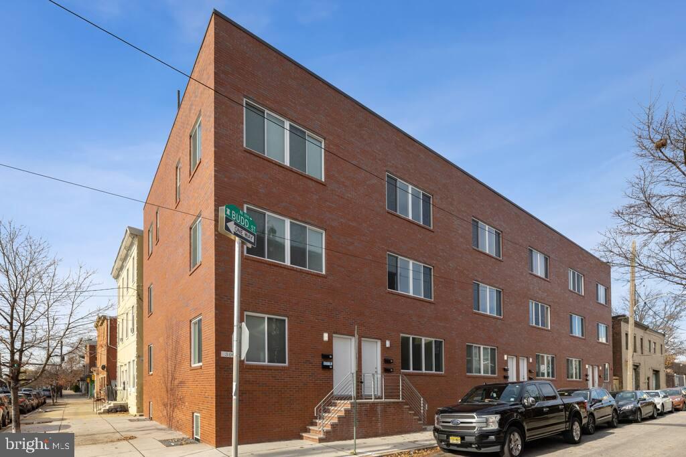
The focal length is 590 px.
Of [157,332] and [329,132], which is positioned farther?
[157,332]

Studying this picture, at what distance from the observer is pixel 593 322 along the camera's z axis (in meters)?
39.2

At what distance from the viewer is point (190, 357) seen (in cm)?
1703

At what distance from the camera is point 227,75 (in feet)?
51.6

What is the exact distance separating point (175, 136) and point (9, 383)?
31.5 feet

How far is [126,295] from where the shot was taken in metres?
34.2

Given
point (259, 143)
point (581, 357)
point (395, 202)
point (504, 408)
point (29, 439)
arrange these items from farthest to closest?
point (581, 357) → point (395, 202) → point (259, 143) → point (504, 408) → point (29, 439)

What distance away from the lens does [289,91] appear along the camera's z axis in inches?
688

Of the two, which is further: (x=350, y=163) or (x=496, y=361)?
(x=496, y=361)

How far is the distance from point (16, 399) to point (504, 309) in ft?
66.8

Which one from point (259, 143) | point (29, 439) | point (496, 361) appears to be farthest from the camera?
point (496, 361)

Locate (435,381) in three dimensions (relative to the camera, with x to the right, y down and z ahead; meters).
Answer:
(3.44, 5.73, 21.98)

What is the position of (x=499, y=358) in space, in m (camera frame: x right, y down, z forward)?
(7.12, 5.92, 26.80)

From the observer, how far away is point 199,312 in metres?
16.1

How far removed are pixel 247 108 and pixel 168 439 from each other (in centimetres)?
941

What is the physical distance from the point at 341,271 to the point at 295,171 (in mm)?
3451

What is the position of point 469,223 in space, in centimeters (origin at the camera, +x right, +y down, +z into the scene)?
(564, -21, 2614)

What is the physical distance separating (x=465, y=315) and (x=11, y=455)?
18052 mm

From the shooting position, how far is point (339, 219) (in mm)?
18484

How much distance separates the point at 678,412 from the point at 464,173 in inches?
652

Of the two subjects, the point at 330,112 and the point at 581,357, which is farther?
the point at 581,357

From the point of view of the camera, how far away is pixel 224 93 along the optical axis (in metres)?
15.6

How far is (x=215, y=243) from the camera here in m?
14.9
